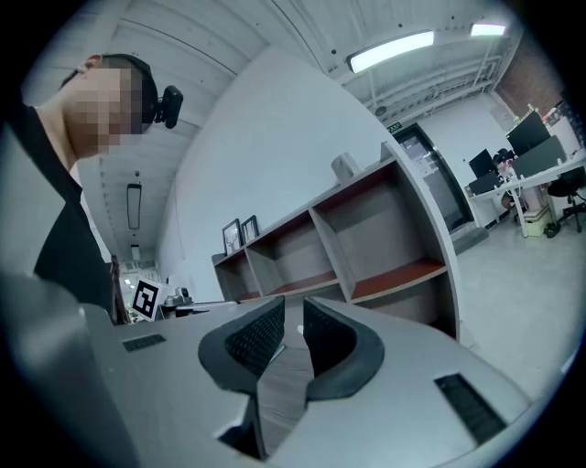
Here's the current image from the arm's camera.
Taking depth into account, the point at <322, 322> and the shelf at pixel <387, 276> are 375 mm apart.
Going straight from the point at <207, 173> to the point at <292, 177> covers 856 mm.
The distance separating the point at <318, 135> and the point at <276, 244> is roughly 497 mm.
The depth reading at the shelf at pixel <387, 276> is 347 mm.
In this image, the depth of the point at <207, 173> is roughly 977 mm.
